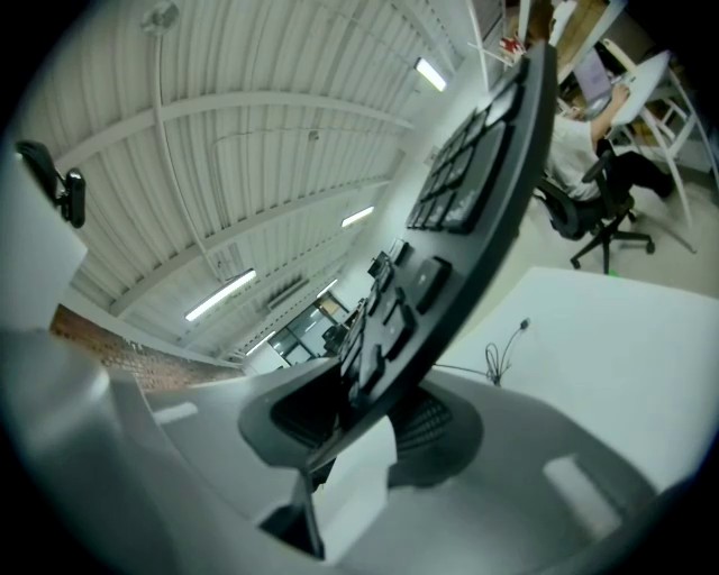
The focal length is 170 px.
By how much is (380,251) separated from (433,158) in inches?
118.62

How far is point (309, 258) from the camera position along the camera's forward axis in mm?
4119

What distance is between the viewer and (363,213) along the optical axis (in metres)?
3.901

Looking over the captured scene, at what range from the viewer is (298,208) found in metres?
2.364

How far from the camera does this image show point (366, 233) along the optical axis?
210.28 inches

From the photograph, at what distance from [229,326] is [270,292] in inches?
49.01

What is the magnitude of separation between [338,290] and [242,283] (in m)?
3.857

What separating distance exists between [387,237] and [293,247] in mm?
2731

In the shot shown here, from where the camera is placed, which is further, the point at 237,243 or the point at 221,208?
the point at 237,243

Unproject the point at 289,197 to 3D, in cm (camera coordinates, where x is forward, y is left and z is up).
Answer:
(227.6, 108.7, 126.2)

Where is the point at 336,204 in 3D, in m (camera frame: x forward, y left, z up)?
(3.463, 0.553, 1.652)

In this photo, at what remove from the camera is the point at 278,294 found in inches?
170.52

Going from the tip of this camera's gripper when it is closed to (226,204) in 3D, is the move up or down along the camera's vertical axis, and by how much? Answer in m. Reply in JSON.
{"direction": "up", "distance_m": 0.927}

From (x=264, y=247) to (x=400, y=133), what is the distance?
11.942ft

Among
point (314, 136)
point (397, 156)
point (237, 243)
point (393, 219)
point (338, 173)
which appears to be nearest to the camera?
point (314, 136)

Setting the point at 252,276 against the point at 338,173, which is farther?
the point at 338,173

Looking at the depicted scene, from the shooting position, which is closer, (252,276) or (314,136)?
(314,136)

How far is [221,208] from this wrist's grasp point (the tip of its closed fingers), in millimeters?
2301

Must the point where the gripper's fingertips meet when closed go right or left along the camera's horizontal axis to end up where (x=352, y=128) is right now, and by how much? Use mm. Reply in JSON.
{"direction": "left", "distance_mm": 142}

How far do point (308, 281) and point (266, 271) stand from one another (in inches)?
58.51

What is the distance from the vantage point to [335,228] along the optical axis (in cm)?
430.1

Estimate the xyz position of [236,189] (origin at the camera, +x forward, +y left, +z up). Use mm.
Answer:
(1512, 1407, 1035)

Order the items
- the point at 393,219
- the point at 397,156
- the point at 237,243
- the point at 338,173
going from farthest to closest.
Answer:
the point at 393,219
the point at 397,156
the point at 338,173
the point at 237,243

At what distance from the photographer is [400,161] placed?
352.8 cm

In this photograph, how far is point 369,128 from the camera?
7.402 feet

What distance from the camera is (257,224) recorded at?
6.443ft

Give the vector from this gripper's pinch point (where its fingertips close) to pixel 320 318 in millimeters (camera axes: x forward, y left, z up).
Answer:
(5349, 1359, -1168)
